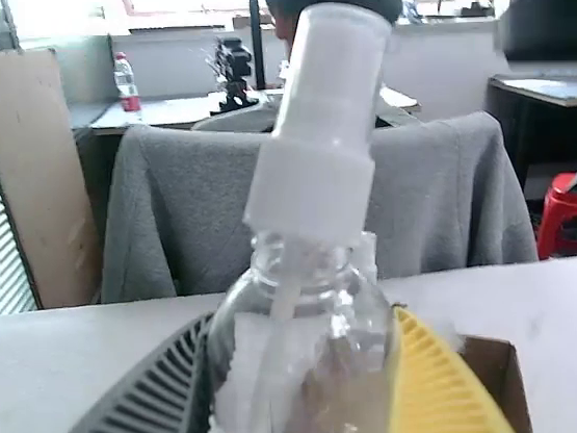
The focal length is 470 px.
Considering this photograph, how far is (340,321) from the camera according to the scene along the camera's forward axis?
0.408 feet

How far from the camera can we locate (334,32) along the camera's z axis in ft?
0.38

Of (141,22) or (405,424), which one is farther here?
(141,22)

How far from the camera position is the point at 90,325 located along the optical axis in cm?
51.8

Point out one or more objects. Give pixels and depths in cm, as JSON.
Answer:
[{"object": "bottle", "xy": [304, 328], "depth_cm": 12.3}]

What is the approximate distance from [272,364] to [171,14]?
2.57 m

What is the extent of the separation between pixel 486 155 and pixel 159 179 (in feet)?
1.32

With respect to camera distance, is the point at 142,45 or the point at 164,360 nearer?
the point at 164,360

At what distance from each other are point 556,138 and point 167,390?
2.45 metres

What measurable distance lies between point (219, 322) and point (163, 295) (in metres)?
0.49

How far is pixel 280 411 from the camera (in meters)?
0.12

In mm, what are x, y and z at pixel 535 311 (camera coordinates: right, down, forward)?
(265, 102, 518)

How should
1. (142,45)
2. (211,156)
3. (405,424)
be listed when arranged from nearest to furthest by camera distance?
(405,424), (211,156), (142,45)

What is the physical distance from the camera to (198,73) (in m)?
2.32

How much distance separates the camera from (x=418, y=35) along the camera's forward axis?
229.5 centimetres

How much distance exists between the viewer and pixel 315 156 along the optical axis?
0.12m

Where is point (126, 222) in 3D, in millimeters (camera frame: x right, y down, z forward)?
(-195, 7, 563)

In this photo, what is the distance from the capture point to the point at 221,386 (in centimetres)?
12.9
